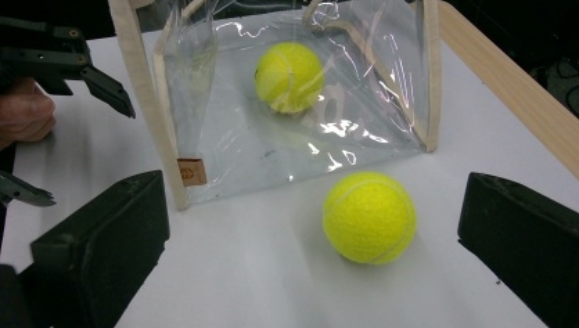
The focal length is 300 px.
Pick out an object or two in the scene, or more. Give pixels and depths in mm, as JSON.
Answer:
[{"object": "loose ball", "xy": [369, 217], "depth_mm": 194}]

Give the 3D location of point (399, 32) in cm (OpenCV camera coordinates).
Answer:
(10.8, -12.9, 29.5)

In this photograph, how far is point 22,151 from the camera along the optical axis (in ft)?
0.916

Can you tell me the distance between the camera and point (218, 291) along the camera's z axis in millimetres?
223

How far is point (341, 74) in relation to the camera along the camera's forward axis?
353 millimetres

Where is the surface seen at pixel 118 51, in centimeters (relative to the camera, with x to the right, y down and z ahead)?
(-20.3, -13.3, 35.4)

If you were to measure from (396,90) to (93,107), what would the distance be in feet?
1.069

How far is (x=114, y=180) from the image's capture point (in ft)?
0.876

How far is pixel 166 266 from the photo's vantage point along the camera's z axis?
9.06 inches

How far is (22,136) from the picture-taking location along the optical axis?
0.262 meters

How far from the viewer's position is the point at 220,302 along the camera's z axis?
219 mm

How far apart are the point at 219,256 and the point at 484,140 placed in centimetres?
28.4

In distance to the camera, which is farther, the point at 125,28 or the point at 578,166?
the point at 578,166

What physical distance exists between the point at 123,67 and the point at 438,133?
0.346 metres

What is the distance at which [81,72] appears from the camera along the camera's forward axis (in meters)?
0.211

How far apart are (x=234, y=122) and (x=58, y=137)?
171mm

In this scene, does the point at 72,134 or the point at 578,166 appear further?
the point at 578,166

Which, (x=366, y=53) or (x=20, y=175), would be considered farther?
(x=366, y=53)
